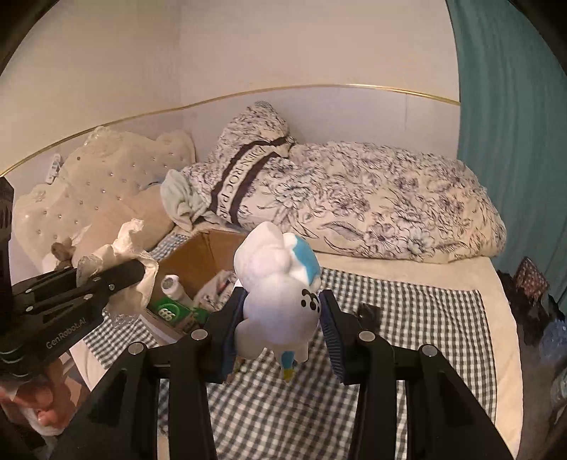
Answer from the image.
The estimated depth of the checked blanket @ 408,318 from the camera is 41.1 centimeters.
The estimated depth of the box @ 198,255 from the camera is 52.5 centimeters.
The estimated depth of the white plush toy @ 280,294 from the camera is 9.2 centimeters.
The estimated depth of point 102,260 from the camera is 11.5 centimeters.
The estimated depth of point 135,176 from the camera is 123.3 centimeters.
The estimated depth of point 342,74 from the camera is 95.4 centimeters.
